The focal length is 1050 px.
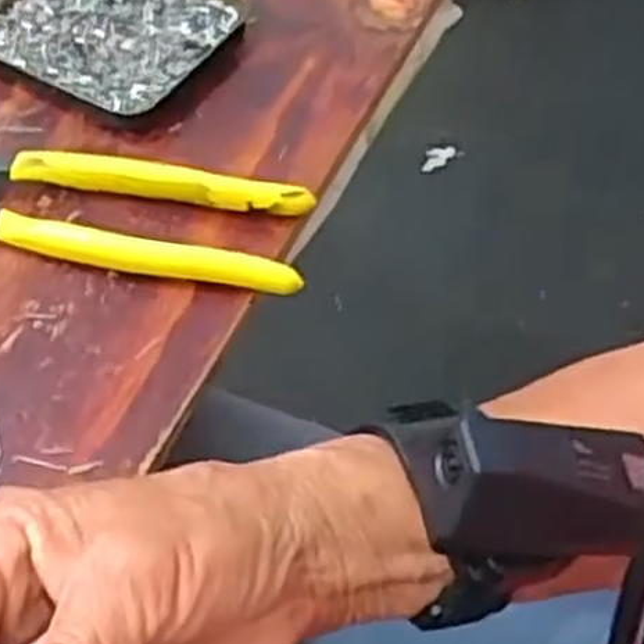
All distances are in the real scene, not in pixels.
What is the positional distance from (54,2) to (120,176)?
112mm

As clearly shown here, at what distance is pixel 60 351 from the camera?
373mm

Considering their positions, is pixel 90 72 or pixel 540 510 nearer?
pixel 540 510

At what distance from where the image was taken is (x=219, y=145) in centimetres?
44.4

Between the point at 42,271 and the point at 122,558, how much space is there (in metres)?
0.173

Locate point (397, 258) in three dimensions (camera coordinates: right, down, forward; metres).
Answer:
(0.105, -0.089, 1.501)

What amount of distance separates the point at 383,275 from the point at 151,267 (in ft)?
3.697

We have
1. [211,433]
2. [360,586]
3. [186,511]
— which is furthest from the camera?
[211,433]

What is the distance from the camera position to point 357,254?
148.1 centimetres

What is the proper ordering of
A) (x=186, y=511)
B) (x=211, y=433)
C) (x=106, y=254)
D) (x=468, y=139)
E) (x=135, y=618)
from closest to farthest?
(x=135, y=618) → (x=186, y=511) → (x=106, y=254) → (x=211, y=433) → (x=468, y=139)

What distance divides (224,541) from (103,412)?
0.110 metres

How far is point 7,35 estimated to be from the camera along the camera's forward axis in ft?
1.473

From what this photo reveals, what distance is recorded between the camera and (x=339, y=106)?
459 mm

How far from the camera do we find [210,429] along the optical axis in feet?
1.765

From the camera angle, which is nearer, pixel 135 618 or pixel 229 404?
pixel 135 618

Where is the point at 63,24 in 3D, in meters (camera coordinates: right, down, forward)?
(-0.115, -0.133, 0.461)

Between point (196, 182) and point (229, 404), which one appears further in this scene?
point (229, 404)

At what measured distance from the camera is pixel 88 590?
24.5 cm

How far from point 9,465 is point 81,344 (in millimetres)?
54

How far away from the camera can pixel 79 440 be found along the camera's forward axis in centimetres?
35.1

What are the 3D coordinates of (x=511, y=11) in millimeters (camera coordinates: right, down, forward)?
(242, -399, 1391)

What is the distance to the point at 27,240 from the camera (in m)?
0.389
